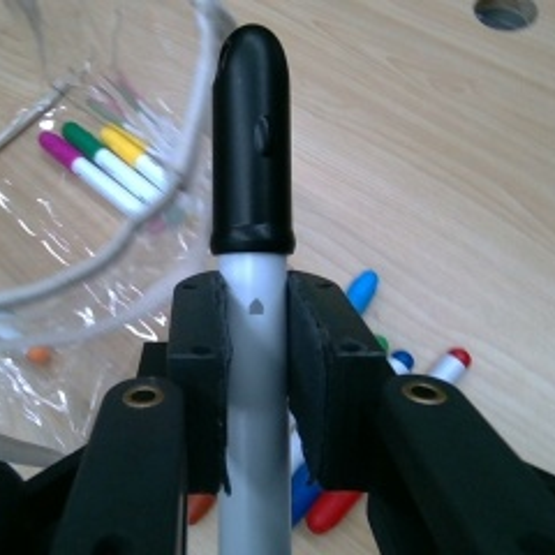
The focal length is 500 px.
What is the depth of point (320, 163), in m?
0.375
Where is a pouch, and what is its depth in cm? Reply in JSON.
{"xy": [8, 232], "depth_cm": 37.8}
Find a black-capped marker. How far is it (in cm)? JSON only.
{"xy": [253, 149], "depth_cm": 11.4}
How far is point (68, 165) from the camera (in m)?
0.385
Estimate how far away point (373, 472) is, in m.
0.077
